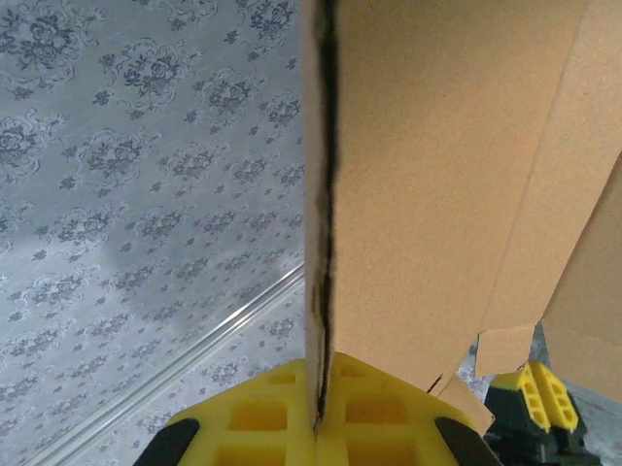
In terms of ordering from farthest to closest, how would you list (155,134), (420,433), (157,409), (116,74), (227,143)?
(157,409), (227,143), (155,134), (116,74), (420,433)

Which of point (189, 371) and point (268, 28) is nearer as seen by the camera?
point (268, 28)

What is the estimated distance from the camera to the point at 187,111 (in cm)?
37.6

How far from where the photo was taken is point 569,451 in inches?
13.01

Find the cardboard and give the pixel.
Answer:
[436,175]

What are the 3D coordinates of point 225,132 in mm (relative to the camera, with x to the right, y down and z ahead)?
(-97, -114, 427)

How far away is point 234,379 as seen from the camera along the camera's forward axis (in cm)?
67.4

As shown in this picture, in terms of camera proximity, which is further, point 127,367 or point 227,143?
point 127,367

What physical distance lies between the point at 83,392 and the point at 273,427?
25.31 inches

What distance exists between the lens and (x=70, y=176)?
34.1 cm

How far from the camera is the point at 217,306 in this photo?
672 mm

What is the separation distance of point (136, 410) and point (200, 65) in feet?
1.928

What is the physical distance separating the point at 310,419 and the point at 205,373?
26.95 inches

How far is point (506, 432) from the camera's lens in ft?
1.123

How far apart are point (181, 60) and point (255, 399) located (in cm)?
34.2

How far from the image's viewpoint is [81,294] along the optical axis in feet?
1.448

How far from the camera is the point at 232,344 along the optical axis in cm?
70.8

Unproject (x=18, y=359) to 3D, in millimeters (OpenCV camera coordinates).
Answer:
(-347, 150, 444)
